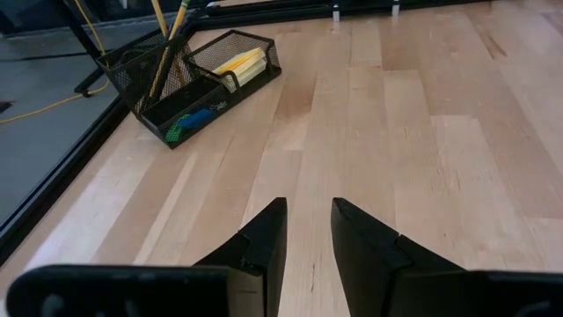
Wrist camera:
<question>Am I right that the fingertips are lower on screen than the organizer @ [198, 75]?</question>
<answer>yes</answer>
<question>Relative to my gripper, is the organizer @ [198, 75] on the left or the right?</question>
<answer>left</answer>
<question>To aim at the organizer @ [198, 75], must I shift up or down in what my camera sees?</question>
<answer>up</answer>
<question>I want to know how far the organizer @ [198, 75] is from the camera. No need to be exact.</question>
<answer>around 41 centimeters</answer>
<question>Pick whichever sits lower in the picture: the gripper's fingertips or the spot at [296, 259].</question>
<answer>the spot at [296, 259]</answer>
